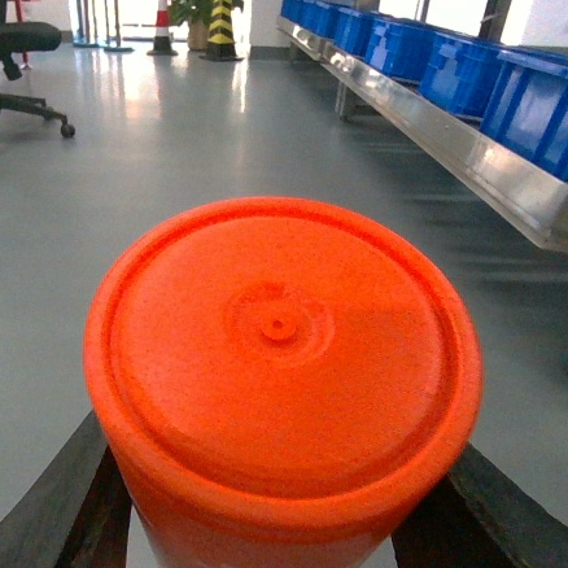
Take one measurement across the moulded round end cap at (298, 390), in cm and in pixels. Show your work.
Actual size ≈ 4.7 cm
Opposite edges: (88, 390), (481, 390)
Size in the image = 481 − 88 = 393 px
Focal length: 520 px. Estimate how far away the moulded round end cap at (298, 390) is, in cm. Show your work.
Depth = focal length × actual size / size in the image = 520 × 4.7 / 393 = 6.2 cm
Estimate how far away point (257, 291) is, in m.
0.067
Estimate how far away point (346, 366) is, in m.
0.063
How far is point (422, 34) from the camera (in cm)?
156.1
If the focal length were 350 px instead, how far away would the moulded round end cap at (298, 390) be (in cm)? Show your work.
Depth = focal length × actual size / size in the image = 350 × 4.7 / 393 = 4.2 cm
